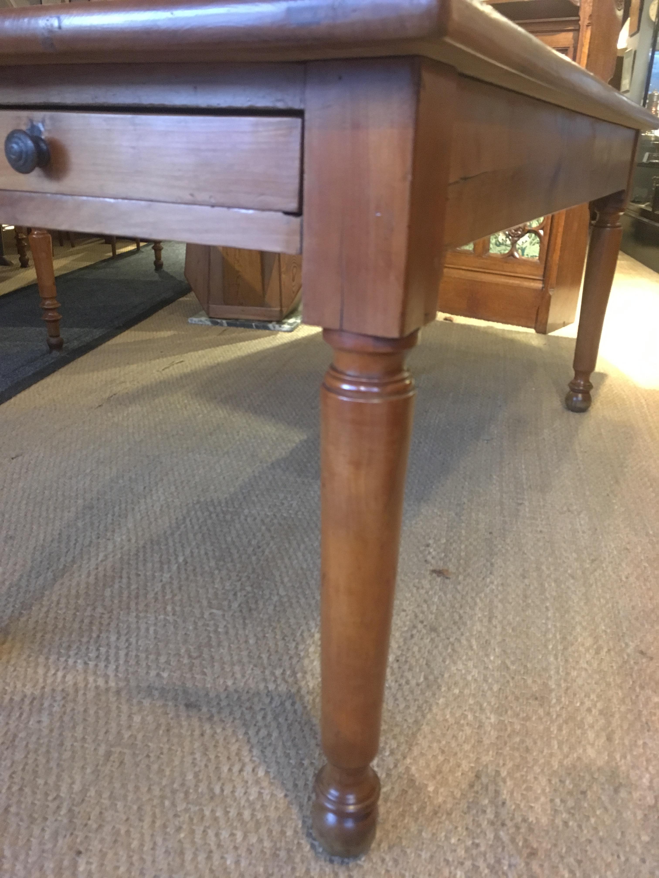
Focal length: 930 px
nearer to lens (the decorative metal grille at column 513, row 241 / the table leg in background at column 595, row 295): the table leg in background
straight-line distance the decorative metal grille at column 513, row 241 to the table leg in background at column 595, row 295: 0.84 meters
